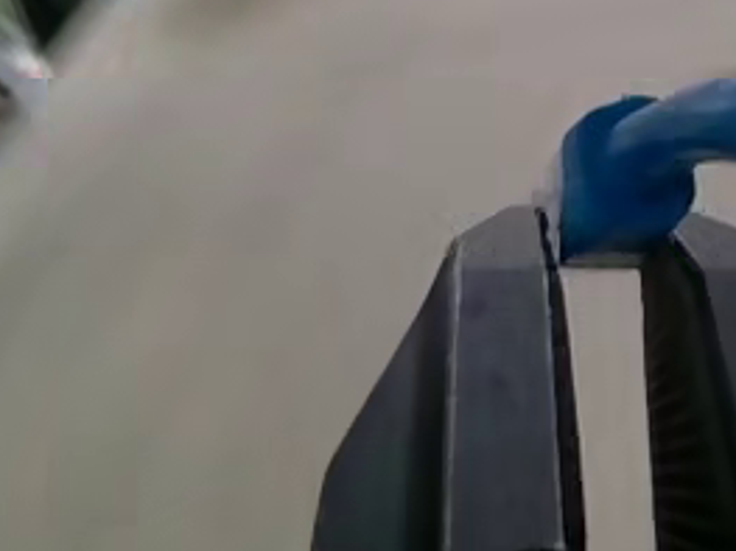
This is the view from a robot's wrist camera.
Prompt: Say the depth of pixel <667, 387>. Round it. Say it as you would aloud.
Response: Eight centimetres.

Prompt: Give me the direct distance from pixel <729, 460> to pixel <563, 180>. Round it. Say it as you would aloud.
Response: Three centimetres.

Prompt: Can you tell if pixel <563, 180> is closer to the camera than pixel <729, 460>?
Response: Nope.

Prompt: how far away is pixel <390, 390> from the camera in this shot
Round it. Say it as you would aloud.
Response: Seven centimetres.

